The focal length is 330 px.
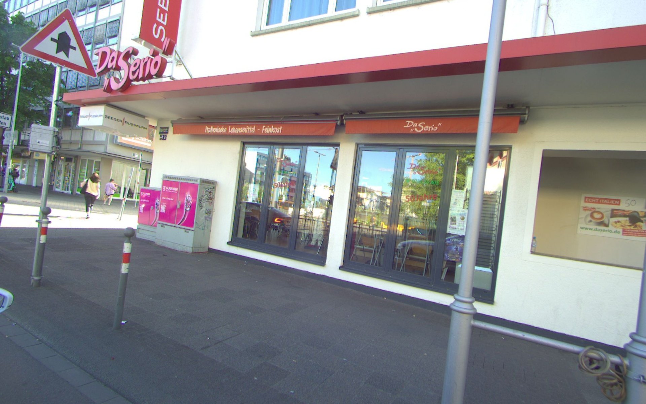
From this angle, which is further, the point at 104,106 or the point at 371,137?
the point at 104,106

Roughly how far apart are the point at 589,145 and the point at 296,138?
5.00 metres

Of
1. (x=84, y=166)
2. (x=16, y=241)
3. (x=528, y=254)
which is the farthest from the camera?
(x=84, y=166)

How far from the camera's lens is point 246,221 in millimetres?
9220

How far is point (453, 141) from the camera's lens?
556cm

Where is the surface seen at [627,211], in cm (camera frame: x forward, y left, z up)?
(598, -546, 0)

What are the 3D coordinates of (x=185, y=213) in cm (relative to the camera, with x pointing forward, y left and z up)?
(794, 332, -6)

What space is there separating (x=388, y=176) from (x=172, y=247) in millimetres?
10981

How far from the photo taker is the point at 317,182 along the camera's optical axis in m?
16.8

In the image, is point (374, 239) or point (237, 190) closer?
point (374, 239)

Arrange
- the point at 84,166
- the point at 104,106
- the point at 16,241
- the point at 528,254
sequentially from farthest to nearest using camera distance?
the point at 84,166, the point at 104,106, the point at 16,241, the point at 528,254

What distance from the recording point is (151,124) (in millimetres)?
10364

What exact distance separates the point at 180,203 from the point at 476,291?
6.68 meters

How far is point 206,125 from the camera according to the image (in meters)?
7.94

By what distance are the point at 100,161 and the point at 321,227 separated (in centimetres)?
2333

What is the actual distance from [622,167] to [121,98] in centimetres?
1091

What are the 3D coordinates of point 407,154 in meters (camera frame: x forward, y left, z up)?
(6.20, -1.56, 1.02)

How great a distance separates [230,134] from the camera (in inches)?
295

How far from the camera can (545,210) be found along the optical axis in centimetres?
658

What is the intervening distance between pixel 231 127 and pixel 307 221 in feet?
13.7

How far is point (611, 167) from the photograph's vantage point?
6124 millimetres

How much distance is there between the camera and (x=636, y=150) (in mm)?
4411

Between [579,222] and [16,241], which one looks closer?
[579,222]
